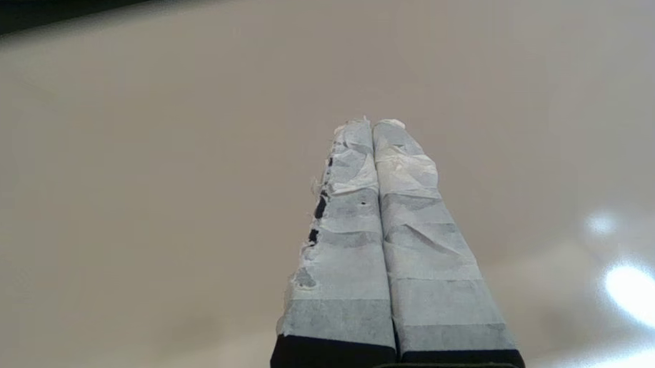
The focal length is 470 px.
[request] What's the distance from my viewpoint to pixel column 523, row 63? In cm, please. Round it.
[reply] 29
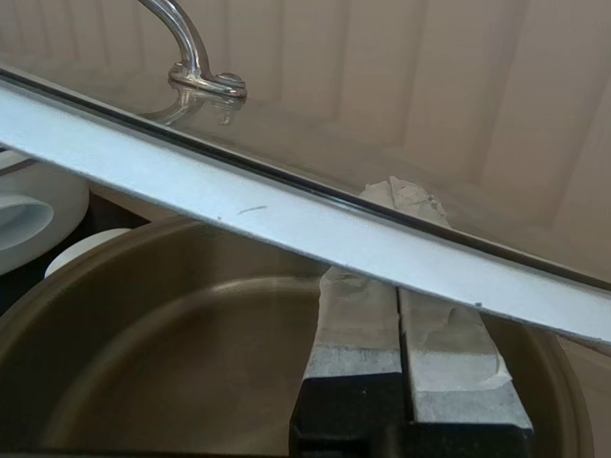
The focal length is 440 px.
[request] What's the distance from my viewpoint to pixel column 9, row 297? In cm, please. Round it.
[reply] 46
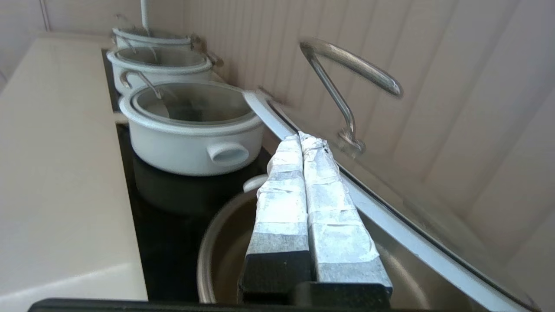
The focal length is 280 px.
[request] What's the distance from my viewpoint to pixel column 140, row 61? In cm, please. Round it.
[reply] 101
